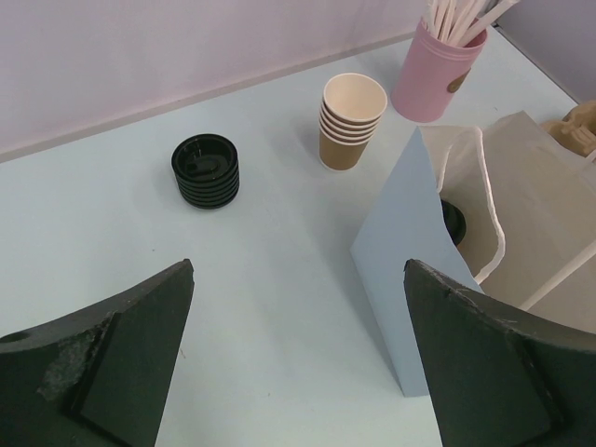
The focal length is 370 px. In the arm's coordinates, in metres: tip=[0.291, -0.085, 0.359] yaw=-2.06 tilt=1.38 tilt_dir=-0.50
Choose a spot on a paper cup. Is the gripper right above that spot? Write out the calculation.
Paper cup: pixel (355, 98)
Where the gripper would land: (282, 374)
Gap right in the picture ≈ 0.097 m
Gap up in the picture ≈ 0.365 m
Picture right, in the arm's axes = (cos(yaw), sin(yaw)) = (cos(-2.06), sin(-2.06)) = (-0.470, -0.883)
Picture up, in the arm's axes = (-sin(yaw), cos(yaw)) = (0.883, -0.470)
Move = gap right × picture right + gap up × picture up = 0.097 × (-0.470, -0.883) + 0.365 × (0.883, -0.470) = (0.277, -0.257) m
New position = tip + move = (0.291, -0.085) + (0.277, -0.257) = (0.568, -0.342) m
Length of the move = √(0.277² + (-0.257)²) = 0.378 m
Lined up (within 0.02 m)? 0.378 ≥ 0.02, so no
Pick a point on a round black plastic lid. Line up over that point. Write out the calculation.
Round black plastic lid: pixel (203, 157)
Where the gripper would land: (282, 374)
Gap right in the picture ≈ -0.120 m
Gap up in the picture ≈ 0.281 m
Picture right, in the arm's axes = (cos(yaw), sin(yaw)) = (cos(-2.06), sin(-2.06)) = (-0.470, -0.883)
Picture up, in the arm's axes = (-sin(yaw), cos(yaw)) = (0.883, -0.470)
Move = gap right × picture right + gap up × picture up = -0.120 × (-0.470, -0.883) + 0.281 × (0.883, -0.470) = (0.305, -0.026) m
New position = tip + move = (0.291, -0.085) + (0.305, -0.026) = (0.596, -0.111) m
Length of the move = √(0.305² + (-0.026)²) = 0.306 m
Lined up before moving (within 0.02 m)? 0.306 ≥ 0.02, so no
